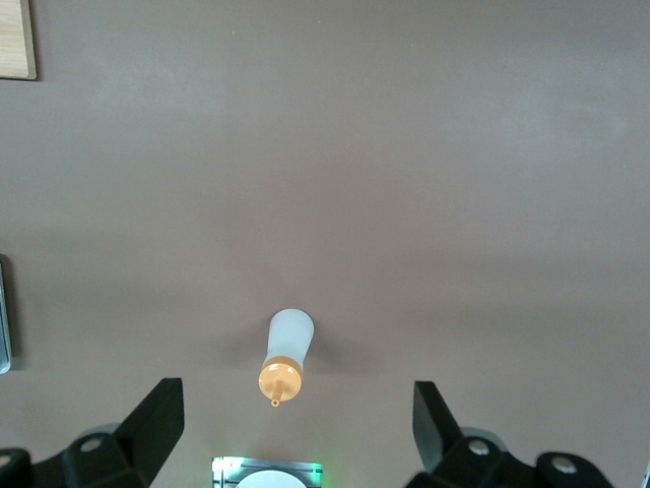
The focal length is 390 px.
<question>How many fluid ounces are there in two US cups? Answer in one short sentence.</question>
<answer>Two US cups equal 16 US fluid ounces.</answer>
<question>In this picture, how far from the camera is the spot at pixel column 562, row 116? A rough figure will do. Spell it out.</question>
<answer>Twenty-two inches.</answer>
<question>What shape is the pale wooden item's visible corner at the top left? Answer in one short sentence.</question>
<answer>It is a slightly rounded right-angled corner.</answer>
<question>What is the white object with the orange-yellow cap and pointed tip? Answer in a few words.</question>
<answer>A small squeeze bottle, like a sauce bottle</answer>
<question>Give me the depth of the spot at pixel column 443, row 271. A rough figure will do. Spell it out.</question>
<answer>Twenty-four inches.</answer>
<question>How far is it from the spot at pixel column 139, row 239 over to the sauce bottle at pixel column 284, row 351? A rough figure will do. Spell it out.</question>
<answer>Twelve inches.</answer>
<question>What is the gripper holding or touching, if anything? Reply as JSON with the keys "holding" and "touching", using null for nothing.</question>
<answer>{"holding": null, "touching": null}</answer>
